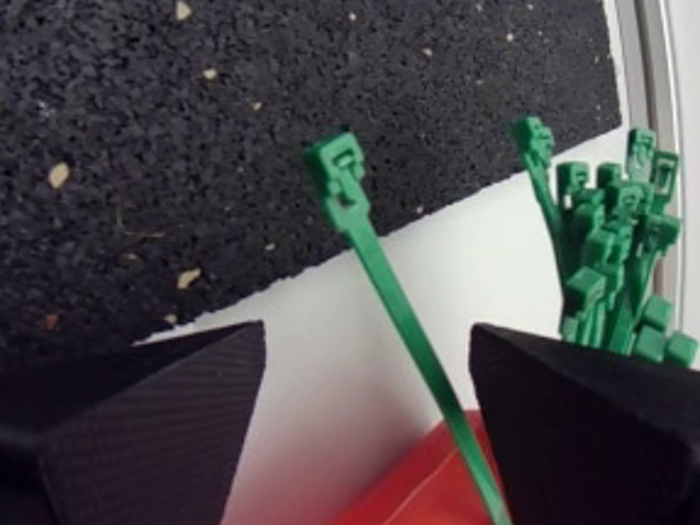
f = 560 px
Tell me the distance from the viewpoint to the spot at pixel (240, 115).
12.7 centimeters
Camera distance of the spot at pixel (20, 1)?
8.5 centimeters
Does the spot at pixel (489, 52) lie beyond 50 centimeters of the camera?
Nope
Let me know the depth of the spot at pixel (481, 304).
23.4 centimeters
